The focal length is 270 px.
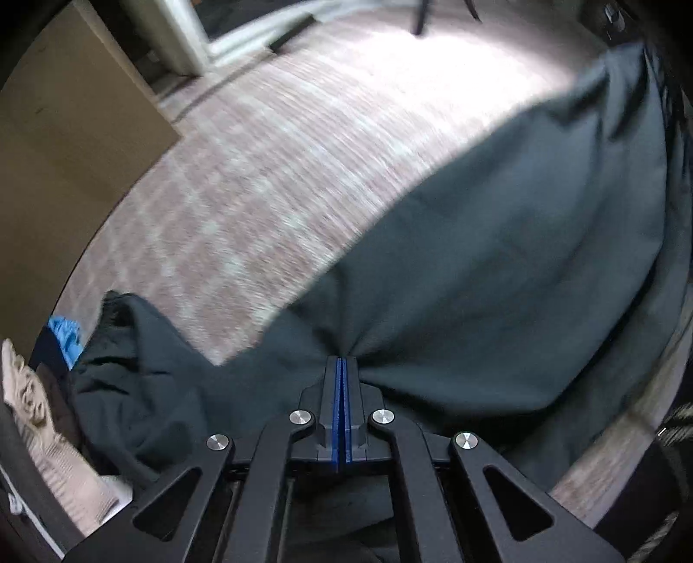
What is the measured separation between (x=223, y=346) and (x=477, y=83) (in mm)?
417

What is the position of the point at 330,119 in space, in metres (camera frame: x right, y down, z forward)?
(-0.013, -0.173, 0.226)

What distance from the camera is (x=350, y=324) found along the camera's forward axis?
0.456 feet

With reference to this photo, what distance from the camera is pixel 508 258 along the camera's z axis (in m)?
0.141

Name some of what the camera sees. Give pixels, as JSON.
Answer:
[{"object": "wooden board", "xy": [65, 143]}]

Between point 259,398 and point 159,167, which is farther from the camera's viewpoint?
point 159,167

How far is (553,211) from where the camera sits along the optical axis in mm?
142

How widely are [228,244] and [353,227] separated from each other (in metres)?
0.102

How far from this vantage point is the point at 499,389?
4.81 inches

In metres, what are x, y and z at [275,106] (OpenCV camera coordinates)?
(-0.074, -0.204, 0.234)

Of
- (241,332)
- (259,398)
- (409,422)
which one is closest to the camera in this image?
(409,422)

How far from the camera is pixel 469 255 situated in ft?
0.465

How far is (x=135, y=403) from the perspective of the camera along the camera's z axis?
0.433ft

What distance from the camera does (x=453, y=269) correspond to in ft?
0.459

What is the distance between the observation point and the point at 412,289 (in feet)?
0.461

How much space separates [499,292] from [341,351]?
9.8 centimetres

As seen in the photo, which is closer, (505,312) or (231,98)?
(505,312)
